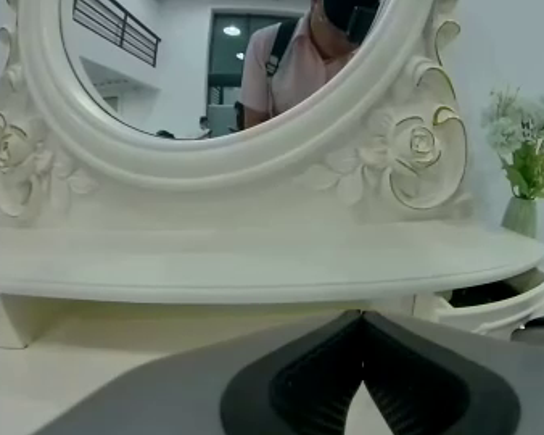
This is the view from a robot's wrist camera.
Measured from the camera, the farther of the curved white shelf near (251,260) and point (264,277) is the curved white shelf near (251,260).
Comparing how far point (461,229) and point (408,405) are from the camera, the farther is point (461,229).
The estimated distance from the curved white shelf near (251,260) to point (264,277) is 3 cm.
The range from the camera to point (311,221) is 27 cm.
